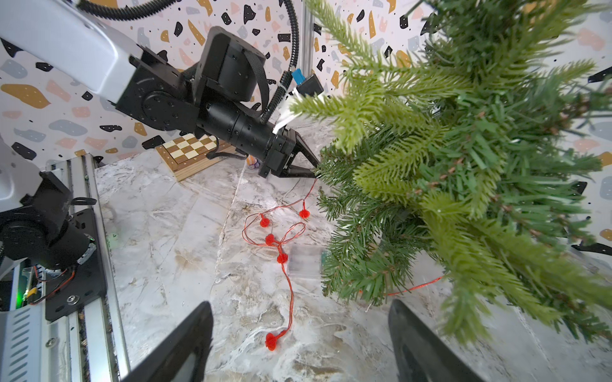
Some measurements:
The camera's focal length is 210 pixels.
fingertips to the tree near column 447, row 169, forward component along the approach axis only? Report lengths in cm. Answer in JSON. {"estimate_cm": 5.5}
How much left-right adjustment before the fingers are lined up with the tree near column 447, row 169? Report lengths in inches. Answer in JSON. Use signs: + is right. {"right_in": 3.3}
